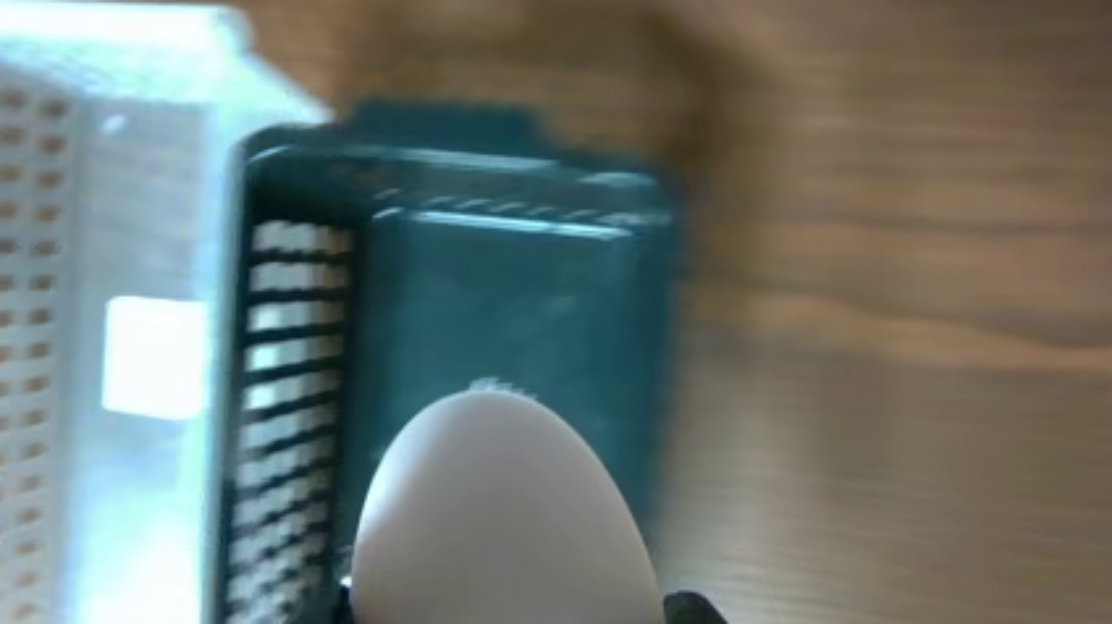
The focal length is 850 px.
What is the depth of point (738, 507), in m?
0.303
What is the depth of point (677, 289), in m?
0.300
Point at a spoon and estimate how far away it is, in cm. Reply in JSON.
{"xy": [507, 601], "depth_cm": 9.1}
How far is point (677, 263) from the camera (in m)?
0.299
